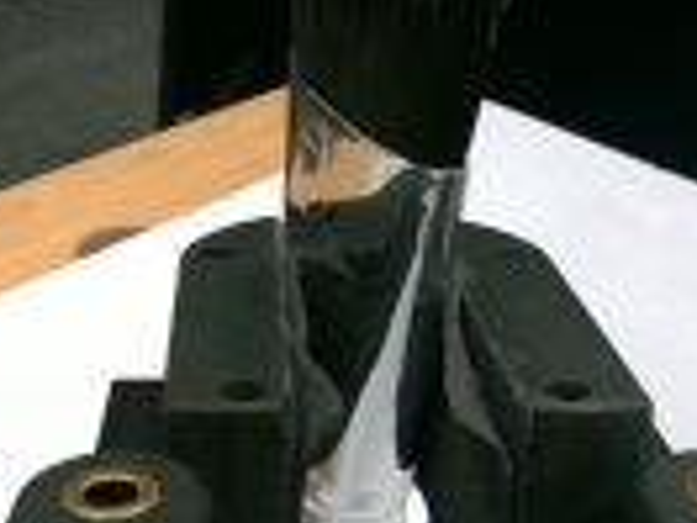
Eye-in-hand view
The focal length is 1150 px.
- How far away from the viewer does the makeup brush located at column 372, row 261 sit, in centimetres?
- 9.2 cm.
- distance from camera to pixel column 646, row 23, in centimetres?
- 105.5 cm.
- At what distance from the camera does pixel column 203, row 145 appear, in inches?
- 25.1 in.
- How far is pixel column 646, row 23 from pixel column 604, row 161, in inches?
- 18.4 in.
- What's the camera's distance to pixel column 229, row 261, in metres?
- 0.107 m.
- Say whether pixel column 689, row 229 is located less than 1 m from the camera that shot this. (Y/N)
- Y.
